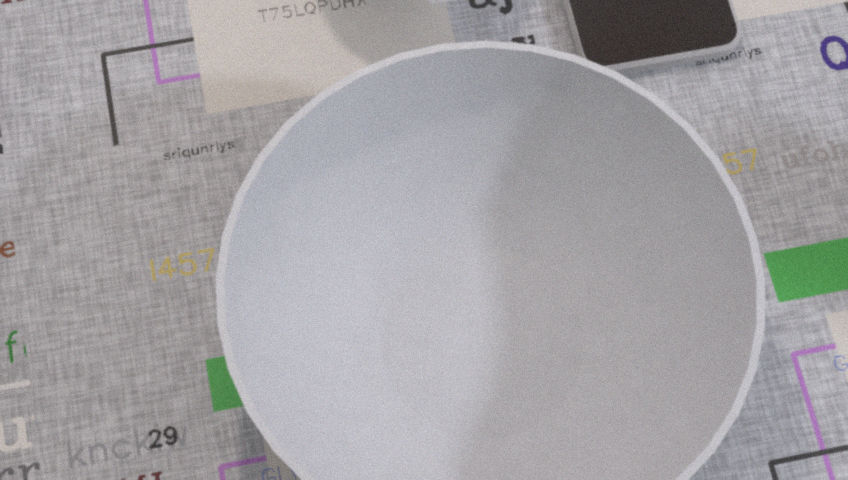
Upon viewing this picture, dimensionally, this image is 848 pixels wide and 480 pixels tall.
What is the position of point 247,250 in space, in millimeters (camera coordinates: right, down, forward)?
(-65, 4, 579)

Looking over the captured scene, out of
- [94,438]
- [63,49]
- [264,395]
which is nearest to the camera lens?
[264,395]

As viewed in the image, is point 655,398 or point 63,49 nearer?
point 655,398

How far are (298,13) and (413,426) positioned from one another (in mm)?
192

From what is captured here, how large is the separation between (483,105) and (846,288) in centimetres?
16.3

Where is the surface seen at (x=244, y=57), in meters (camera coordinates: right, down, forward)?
(-0.076, -0.077, 0.670)

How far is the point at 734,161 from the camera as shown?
65.4 cm

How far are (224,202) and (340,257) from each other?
5.9cm

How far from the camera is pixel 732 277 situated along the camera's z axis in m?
0.58

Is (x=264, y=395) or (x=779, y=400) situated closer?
(x=264, y=395)

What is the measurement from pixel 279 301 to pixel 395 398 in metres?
0.06

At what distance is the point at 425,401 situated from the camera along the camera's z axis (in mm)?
608

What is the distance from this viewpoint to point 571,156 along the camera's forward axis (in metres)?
0.62

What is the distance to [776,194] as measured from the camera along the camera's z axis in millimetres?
648

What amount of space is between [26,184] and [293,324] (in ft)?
0.44

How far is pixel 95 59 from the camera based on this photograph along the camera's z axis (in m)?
0.67

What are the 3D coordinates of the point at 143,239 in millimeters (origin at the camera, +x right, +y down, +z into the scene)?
(-113, 0, 637)

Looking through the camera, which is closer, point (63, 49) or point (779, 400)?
point (779, 400)

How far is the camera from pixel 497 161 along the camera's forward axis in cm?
62.9

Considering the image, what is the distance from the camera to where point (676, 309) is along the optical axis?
60.1 centimetres

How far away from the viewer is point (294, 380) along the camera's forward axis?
1.924 ft

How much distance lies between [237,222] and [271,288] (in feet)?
0.12

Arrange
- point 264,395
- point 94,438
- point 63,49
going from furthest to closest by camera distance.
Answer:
point 63,49 > point 94,438 > point 264,395
